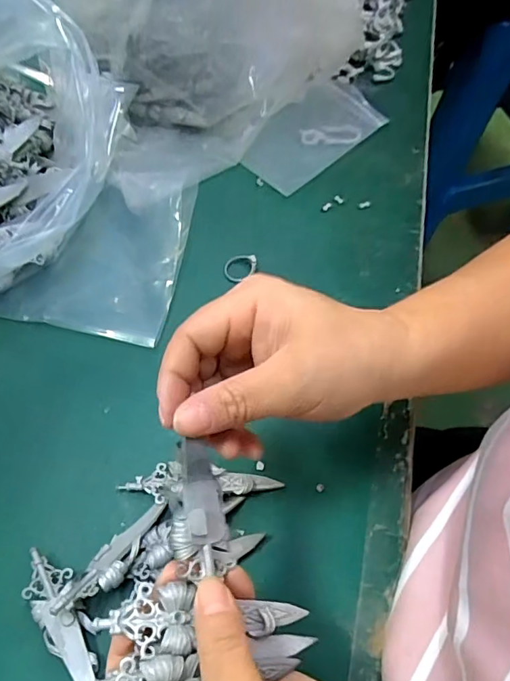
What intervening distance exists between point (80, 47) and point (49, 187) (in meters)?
0.100

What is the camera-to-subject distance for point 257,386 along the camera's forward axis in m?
0.214

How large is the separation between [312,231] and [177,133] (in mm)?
156

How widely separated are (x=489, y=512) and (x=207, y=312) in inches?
6.21

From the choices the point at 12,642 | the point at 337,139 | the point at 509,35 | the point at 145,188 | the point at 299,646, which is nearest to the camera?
the point at 299,646

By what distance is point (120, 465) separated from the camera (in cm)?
31.0

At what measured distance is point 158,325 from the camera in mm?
361

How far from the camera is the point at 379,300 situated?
1.315ft

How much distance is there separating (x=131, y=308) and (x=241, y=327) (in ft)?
0.568

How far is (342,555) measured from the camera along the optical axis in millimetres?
293

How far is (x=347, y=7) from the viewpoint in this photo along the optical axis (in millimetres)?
420

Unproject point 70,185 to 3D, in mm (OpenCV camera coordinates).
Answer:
(-135, -107, 364)

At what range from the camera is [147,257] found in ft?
1.301

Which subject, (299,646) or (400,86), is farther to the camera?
(400,86)

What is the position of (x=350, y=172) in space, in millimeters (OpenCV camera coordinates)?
(73, -131, 464)

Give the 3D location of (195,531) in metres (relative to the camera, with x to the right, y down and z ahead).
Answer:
(-0.026, 0.083, 0.199)

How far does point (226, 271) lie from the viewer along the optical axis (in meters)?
0.403

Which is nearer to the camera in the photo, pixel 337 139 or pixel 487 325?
pixel 487 325

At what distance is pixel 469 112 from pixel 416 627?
1111mm

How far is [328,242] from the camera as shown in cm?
42.8

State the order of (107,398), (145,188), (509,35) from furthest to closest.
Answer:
1. (509,35)
2. (145,188)
3. (107,398)

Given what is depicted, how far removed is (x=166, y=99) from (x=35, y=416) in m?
0.307

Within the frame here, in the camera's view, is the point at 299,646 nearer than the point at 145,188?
Yes
